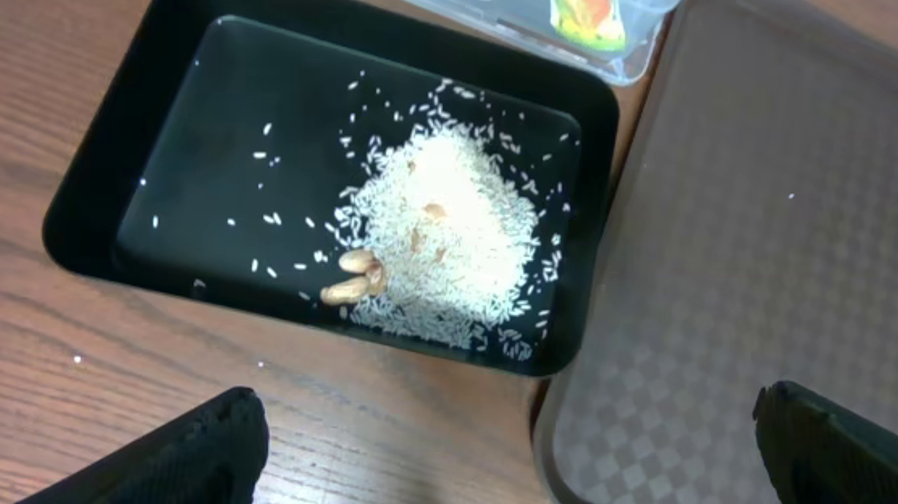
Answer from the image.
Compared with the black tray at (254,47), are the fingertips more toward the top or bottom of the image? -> bottom
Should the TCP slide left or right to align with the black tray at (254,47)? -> left
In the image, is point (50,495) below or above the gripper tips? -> below
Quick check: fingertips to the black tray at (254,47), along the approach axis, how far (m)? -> 0.271 metres
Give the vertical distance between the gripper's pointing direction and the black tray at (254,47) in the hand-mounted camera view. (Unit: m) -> 0.029 metres up
